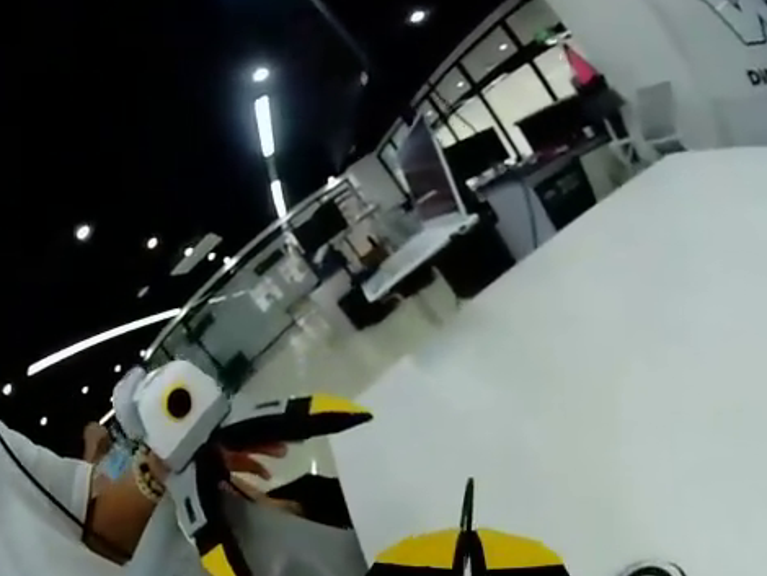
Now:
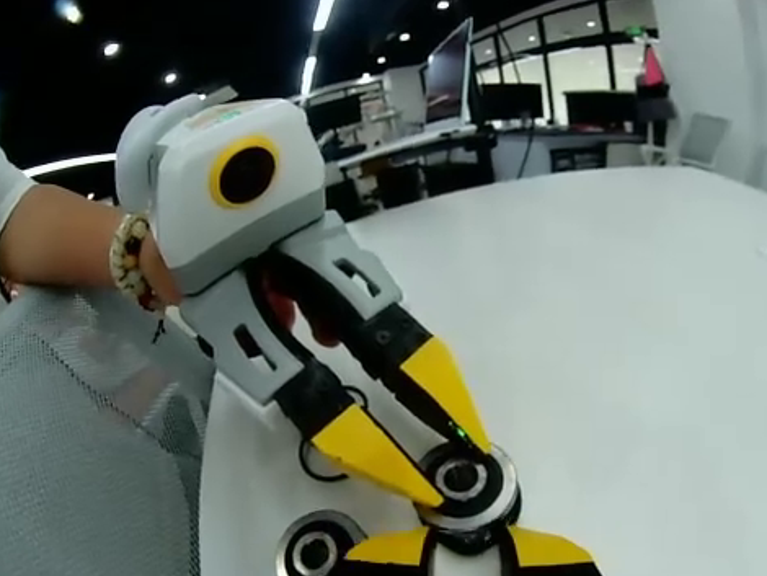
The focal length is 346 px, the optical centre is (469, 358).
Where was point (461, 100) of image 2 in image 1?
[452, 195]
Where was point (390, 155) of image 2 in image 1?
[411, 273]
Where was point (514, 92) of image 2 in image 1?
[474, 144]
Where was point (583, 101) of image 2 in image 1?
[536, 124]
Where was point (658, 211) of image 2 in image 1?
[676, 235]
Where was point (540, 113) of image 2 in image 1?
[506, 154]
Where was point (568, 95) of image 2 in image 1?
[520, 124]
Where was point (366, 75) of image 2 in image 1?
[331, 179]
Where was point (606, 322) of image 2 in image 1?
[692, 398]
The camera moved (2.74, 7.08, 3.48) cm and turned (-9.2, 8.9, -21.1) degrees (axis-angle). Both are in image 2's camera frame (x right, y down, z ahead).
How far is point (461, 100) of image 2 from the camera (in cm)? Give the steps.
In image 1: (452, 195)
Lens distortion: too large to triangulate
Depth: about 50.5 cm
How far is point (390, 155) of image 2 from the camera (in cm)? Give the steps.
In image 1: (411, 273)
Lens distortion: too large to triangulate
Depth: about 55.4 cm
